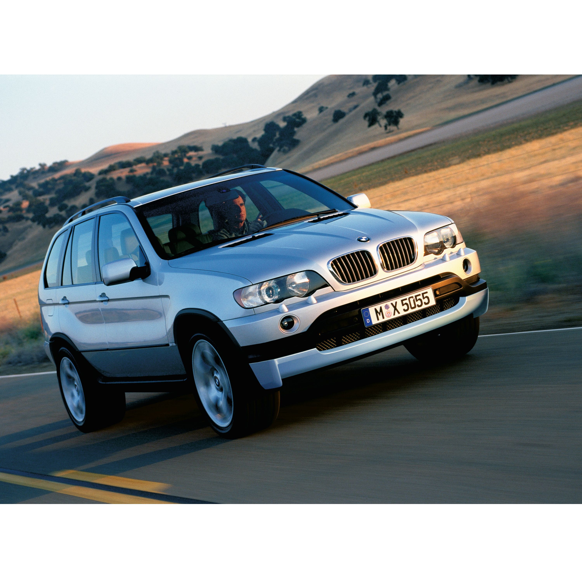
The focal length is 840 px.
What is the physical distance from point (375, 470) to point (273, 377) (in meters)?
1.02

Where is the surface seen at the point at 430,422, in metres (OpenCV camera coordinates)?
(0.86, 0.82, 5.21)

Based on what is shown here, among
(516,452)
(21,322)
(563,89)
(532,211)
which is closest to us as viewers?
(516,452)

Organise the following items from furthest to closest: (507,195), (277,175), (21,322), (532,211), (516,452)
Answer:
(21,322) > (507,195) > (532,211) > (277,175) > (516,452)

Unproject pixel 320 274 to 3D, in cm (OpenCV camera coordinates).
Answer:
(19, -10, 541)

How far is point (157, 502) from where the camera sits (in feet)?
15.7

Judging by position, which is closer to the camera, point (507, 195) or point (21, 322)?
point (507, 195)

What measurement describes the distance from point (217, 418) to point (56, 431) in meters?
2.70

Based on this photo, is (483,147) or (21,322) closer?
(21,322)

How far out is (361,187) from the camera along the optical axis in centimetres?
4022

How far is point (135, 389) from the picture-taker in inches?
271

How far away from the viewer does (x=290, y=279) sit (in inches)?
211

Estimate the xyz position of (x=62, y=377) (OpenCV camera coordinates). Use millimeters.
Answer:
(-2177, 825, 7996)

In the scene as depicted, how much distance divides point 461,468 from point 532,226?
9.13m

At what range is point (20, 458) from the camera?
6.93 m

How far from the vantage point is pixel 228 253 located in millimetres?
5793

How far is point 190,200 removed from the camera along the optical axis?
22.0 feet

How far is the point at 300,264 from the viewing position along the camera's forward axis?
540 centimetres

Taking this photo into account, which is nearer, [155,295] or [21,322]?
[155,295]

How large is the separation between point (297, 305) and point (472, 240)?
331 inches

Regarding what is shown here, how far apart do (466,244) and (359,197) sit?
683 centimetres

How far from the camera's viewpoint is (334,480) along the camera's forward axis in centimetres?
454

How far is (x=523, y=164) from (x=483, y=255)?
472 inches
